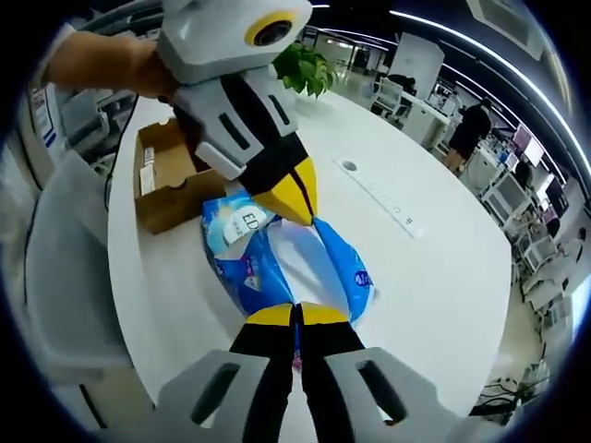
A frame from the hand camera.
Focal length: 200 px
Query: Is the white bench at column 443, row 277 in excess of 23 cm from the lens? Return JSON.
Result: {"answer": true}
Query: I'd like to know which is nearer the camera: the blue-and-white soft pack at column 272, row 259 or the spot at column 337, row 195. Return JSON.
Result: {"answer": "blue-and-white soft pack at column 272, row 259"}
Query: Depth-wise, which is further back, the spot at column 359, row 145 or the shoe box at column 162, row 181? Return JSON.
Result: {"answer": "spot at column 359, row 145"}
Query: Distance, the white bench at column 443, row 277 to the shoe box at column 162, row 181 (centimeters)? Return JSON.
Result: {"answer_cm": 65.8}
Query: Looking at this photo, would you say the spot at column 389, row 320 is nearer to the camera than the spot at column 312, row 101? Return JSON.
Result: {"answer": true}
